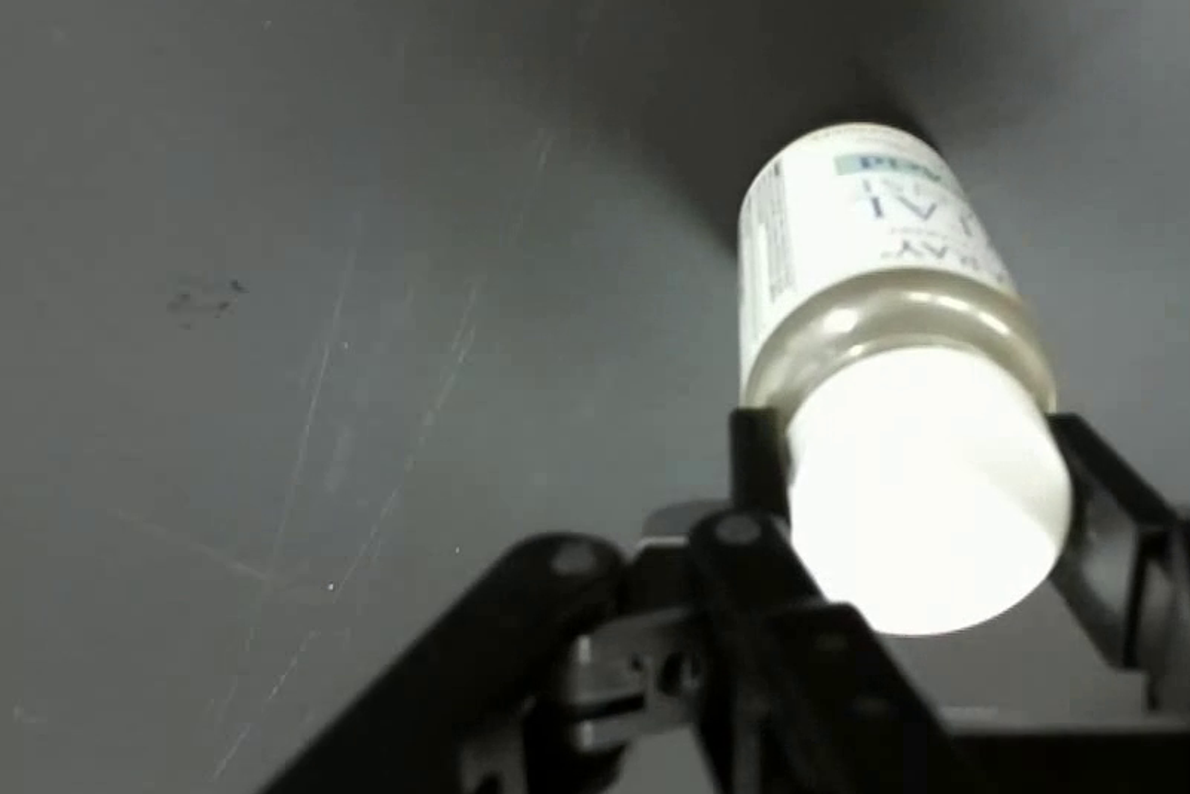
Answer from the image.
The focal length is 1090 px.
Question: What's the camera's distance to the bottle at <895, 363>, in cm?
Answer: 14.9

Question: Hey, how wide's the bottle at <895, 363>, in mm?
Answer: 40

